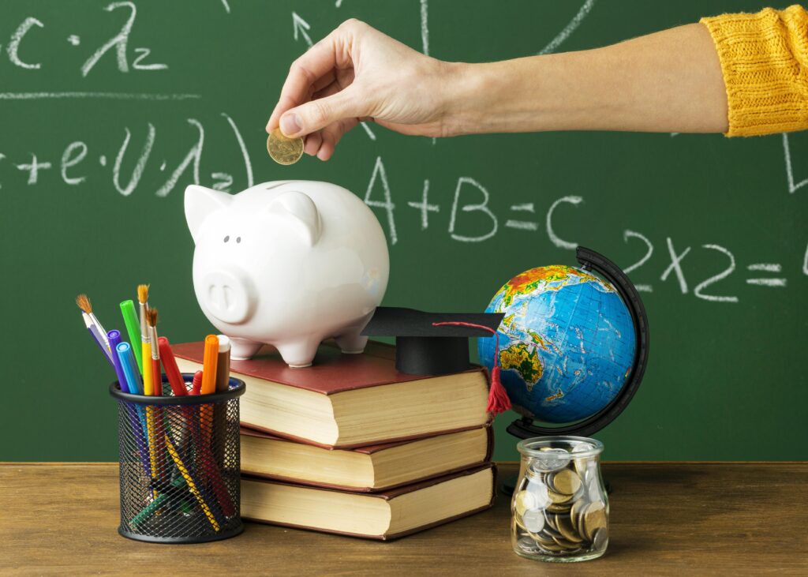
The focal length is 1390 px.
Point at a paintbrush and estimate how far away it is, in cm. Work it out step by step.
Location: (156, 388)
Opposite edges: (149, 306), (161, 479)
Size in pixels = √((161 - 149)² + (479 - 306)²) = 173 px
Actual size ≈ 11.1 cm
Distance from the camera = focal length × actual size / size in pixels = 1390 × 11.1 / 173 = 89.2 cm
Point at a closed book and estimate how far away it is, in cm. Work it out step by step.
Location: (351, 398)
Opposite edges: (177, 364), (484, 407)
Size in pixels = √((484 - 177)² + (407 - 364)²) = 310 px
Actual size ≈ 20.8 cm
Distance from the camera = focal length × actual size / size in pixels = 1390 × 20.8 / 310 = 93.3 cm
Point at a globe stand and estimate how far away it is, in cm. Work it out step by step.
Location: (630, 382)
Opposite edges: (511, 494), (630, 282)
Size in pixels = √((630 - 511)² + (494 - 282)²) = 243 px
Actual size ≈ 18.1 cm
Distance from the camera = focal length × actual size / size in pixels = 1390 × 18.1 / 243 = 103.5 cm
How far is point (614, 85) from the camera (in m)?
1.059
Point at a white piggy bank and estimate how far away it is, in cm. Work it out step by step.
Location: (287, 266)
Opposite edges: (188, 227), (380, 298)
Size in pixels = √((380 - 188)² + (298 - 227)²) = 205 px
Actual size ≈ 14.0 cm
Distance from the camera = focal length × actual size / size in pixels = 1390 × 14.0 / 205 = 94.9 cm
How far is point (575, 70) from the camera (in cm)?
105.9
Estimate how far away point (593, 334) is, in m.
1.010
